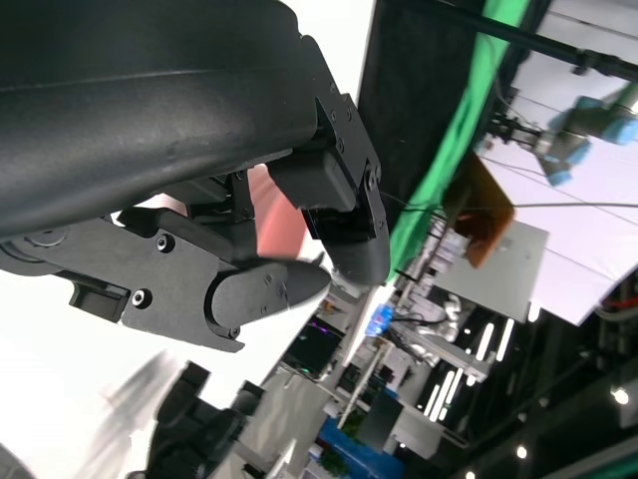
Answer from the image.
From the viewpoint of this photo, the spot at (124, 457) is 0.424 m away.
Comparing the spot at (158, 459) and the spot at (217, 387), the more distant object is the spot at (217, 387).
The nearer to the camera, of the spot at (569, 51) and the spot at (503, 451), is the spot at (569, 51).
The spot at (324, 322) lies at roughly 3.236 m from the camera.
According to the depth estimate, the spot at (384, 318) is 1.642 m from the camera.
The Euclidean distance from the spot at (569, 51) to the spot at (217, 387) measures 0.779 m.
